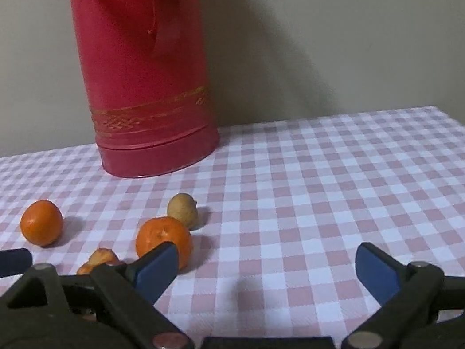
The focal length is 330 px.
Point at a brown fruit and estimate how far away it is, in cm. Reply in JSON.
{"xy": [181, 208], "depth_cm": 24.2}
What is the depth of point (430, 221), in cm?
23.4
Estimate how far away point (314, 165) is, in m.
0.331
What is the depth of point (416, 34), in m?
0.428
